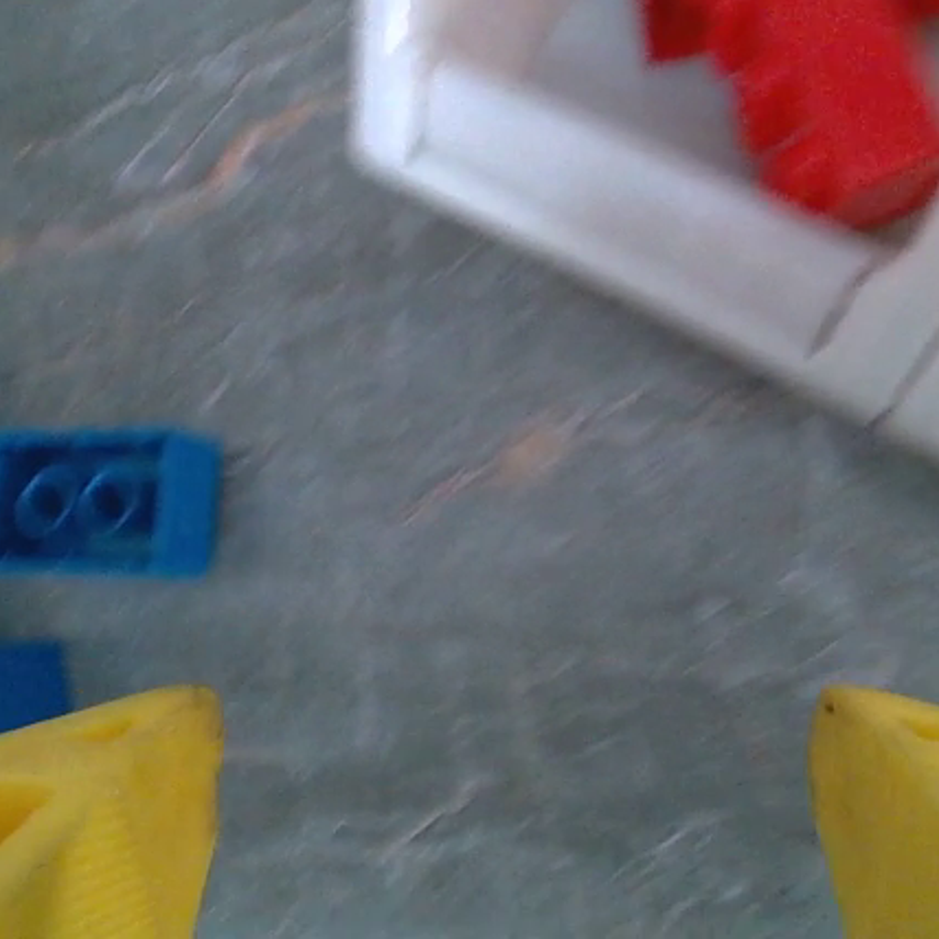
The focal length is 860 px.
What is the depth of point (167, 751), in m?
0.080
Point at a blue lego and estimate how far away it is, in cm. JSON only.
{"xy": [82, 501], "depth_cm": 19.1}
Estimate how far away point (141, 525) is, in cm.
19.0
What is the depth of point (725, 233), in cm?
15.2
